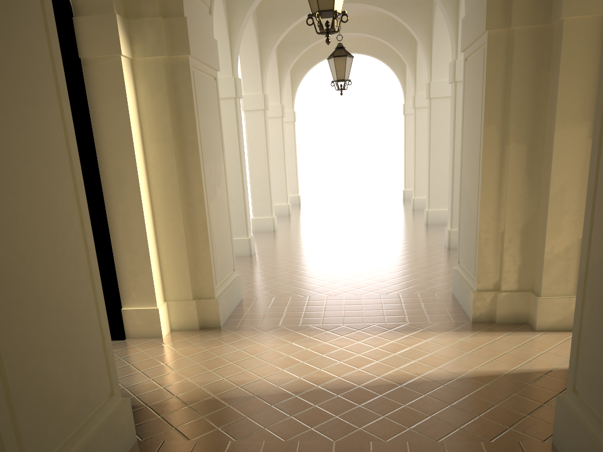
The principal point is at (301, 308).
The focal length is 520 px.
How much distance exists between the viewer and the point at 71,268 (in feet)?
12.0

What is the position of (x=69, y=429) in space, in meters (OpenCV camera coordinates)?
(-1.62, 0.85, 3.60)

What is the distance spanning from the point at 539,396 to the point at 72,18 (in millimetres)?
6575

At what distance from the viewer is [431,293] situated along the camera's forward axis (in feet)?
27.8

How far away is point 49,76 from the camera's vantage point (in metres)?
3.46

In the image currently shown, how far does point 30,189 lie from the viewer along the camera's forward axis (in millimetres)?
3236

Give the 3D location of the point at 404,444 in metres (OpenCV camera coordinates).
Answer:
(0.85, 1.13, 4.25)

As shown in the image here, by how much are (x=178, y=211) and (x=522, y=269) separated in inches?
181

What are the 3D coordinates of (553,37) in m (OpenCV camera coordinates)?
(2.87, -3.08, 5.87)

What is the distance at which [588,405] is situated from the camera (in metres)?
3.66

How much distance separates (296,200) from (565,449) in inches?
804

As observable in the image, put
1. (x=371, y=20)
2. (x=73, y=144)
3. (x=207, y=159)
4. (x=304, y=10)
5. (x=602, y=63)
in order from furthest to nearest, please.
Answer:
(x=371, y=20), (x=304, y=10), (x=207, y=159), (x=73, y=144), (x=602, y=63)

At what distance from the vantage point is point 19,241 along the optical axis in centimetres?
312

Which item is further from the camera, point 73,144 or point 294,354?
point 294,354

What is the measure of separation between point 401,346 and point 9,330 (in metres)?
4.44

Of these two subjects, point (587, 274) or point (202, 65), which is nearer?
point (587, 274)

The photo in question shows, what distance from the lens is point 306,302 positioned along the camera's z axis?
8.39 m

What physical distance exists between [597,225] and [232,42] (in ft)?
32.6

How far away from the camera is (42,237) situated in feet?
11.0

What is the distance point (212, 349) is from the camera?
659 centimetres

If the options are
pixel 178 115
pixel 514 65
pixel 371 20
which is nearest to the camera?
pixel 514 65

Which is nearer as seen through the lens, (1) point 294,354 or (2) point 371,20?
(1) point 294,354

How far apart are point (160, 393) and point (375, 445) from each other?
2.42 meters
